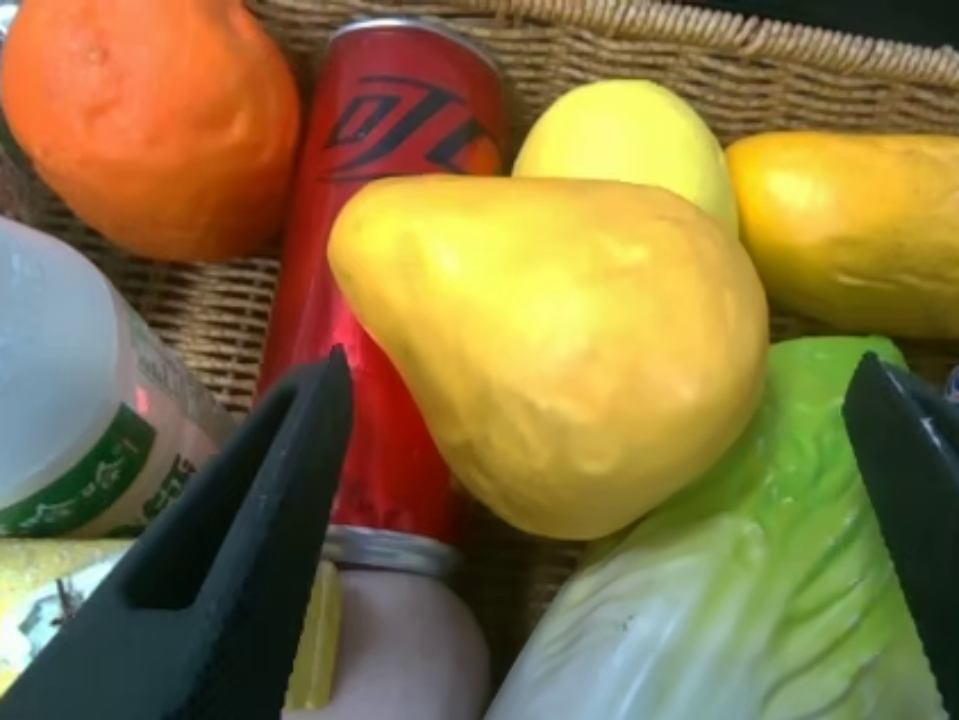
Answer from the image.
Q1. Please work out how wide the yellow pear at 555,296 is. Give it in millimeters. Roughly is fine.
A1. Around 67 mm across.

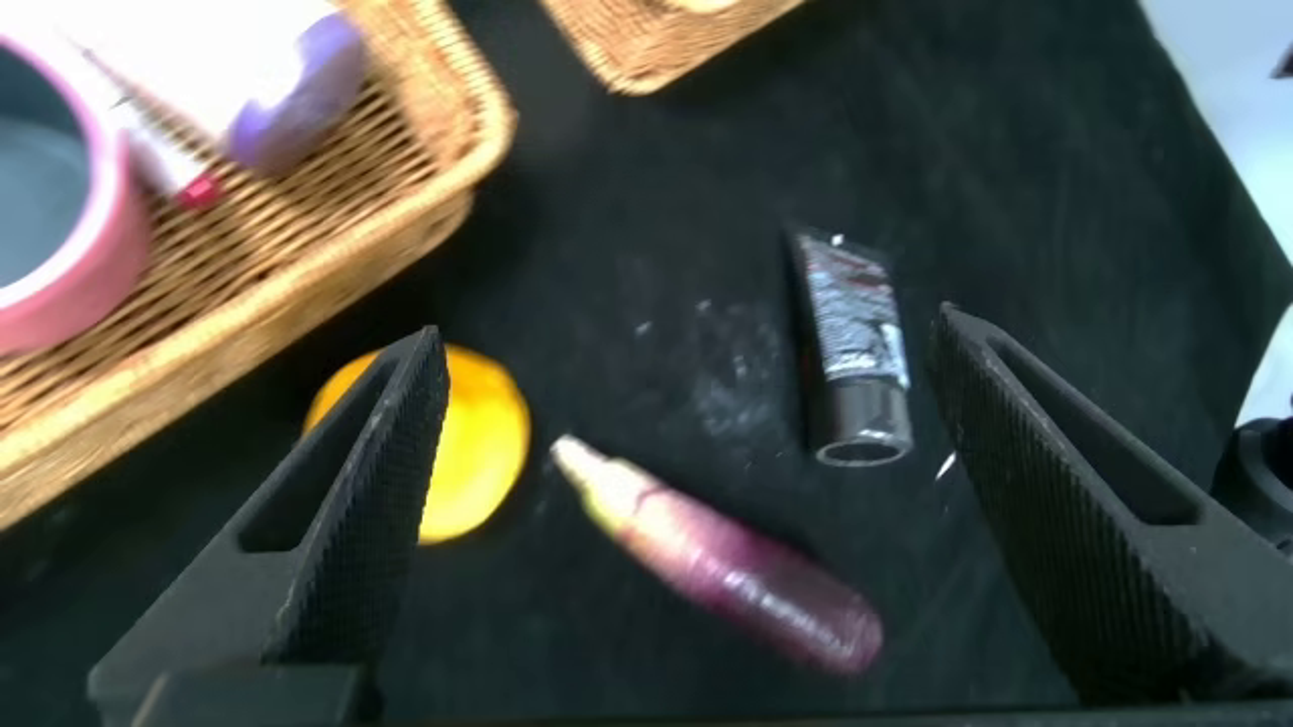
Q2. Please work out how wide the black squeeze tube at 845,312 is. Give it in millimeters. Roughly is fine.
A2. Around 50 mm across.

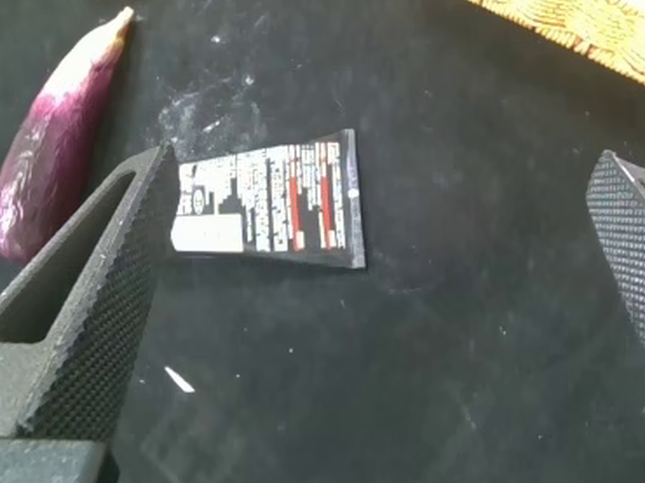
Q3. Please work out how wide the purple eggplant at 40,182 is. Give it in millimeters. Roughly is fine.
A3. Around 41 mm across.

